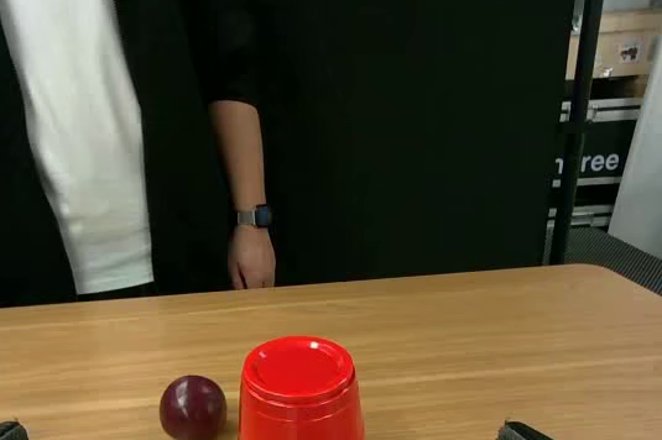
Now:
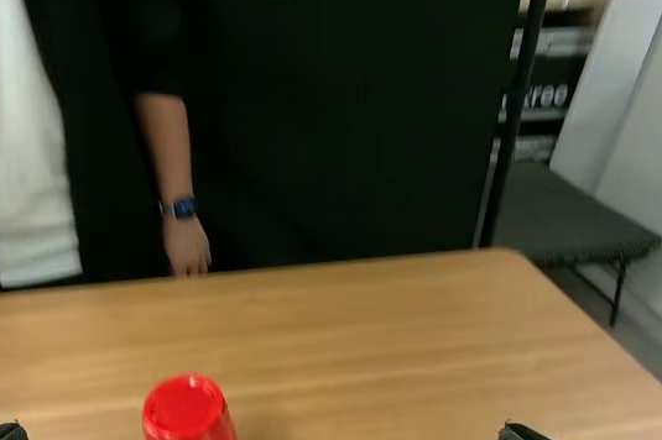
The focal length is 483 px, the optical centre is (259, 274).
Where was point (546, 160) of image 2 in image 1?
[603, 226]
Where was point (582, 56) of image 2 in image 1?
[631, 120]
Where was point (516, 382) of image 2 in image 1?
[631, 384]
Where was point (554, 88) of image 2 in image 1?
[605, 157]
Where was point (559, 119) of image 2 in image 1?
[614, 183]
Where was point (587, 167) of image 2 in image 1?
[648, 236]
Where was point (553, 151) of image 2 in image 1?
[610, 217]
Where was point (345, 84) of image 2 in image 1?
[392, 100]
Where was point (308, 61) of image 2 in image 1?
[353, 76]
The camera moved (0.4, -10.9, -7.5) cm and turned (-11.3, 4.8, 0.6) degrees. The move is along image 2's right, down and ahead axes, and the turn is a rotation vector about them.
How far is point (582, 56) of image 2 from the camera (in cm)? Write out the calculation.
Same point in image 1: (631, 120)
Lens distortion: too large to triangulate
Estimated depth: about 201.5 cm
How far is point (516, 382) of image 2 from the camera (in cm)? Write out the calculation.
Same point in image 1: (631, 384)
Lens distortion: small
With the camera's turn undone = (631, 384) rotated by (11.3, -4.8, -0.6) degrees = (563, 280)
Parallax in y = 280 - 382 = -102 px
Pixels from centre = 280 - 274 = 6 px
Depth = (focal length * move down - pixels from centre * move ahead) / parallax = (483 * (-10.9) - 6 * (-7.5)) / (-102) = (-5264.7 - (-45)) / (-102) = -5219.7 / (-102) = 51.2 cm
